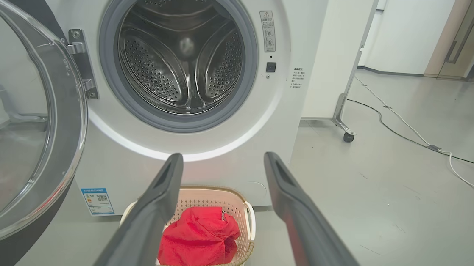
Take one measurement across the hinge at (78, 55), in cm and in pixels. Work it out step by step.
Physical span ≈ 13.5 cm
Edges: (72, 29), (89, 98)
Span in the image = sqrt((89 - 72)^2 + (98 - 29)^2) = 71 px
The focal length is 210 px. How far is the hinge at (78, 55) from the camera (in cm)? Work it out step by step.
Depth = focal length * physical span / span in the image = 210 * 13.5 / 71 = 39.9 cm
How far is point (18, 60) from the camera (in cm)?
25.1
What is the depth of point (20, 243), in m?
0.295
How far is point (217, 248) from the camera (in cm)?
47.0
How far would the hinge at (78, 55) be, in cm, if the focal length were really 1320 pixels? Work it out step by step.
Depth = focal length * physical span / span in the image = 1320 * 13.5 / 71 = 251.0 cm
